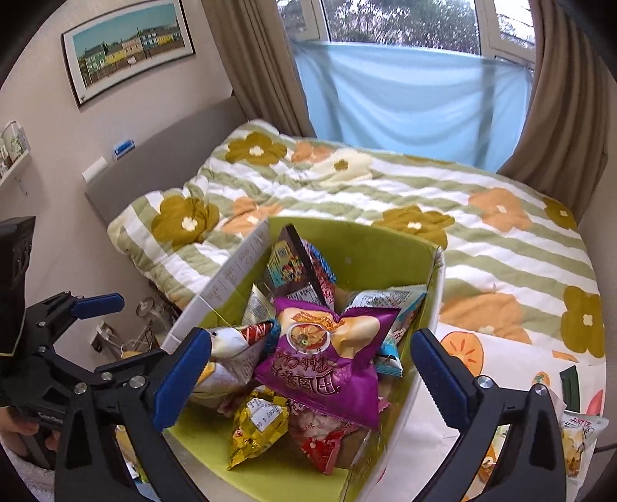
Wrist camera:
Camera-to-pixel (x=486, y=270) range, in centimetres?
48.9 centimeters
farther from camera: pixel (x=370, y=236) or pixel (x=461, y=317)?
pixel (x=461, y=317)
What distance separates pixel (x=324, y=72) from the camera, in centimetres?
98.9 centimeters
